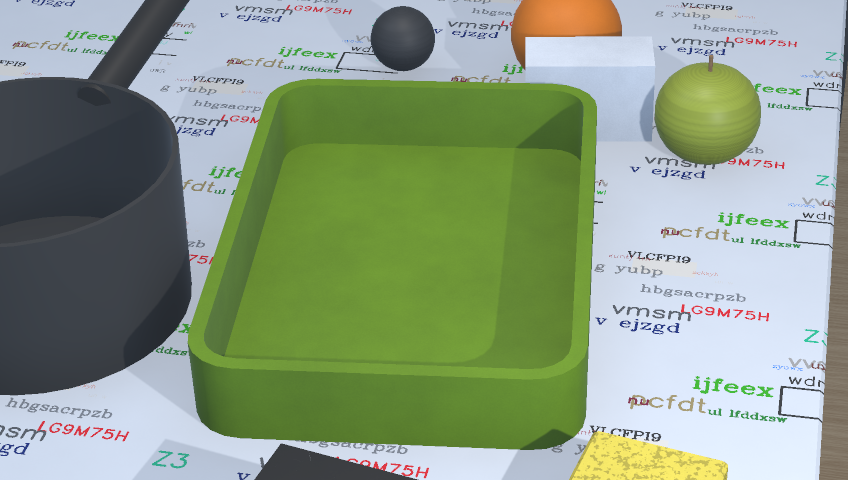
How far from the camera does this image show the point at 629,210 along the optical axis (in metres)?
1.080

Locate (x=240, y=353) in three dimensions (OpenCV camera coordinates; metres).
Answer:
(-0.097, 0.060, 0.974)

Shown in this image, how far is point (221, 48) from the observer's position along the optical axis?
126.0cm

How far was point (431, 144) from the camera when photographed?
44.89 inches

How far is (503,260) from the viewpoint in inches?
40.83

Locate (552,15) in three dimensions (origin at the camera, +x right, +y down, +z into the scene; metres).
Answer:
(0.081, -0.142, 1.160)

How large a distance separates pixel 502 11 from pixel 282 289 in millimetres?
356

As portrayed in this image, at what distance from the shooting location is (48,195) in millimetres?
1078

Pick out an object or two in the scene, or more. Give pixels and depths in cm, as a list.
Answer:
- ball (402, 38): 119.7 cm
- tray (405, 268): 103.4 cm

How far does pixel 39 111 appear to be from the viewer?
3.439 ft

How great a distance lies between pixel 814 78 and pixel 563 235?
25.0cm

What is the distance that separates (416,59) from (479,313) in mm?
265

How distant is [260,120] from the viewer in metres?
1.091

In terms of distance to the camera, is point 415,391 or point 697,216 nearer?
point 415,391

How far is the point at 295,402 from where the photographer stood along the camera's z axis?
2.970 feet

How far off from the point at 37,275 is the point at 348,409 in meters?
0.169

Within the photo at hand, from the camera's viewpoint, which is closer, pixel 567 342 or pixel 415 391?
pixel 415 391

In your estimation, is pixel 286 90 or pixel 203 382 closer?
pixel 203 382
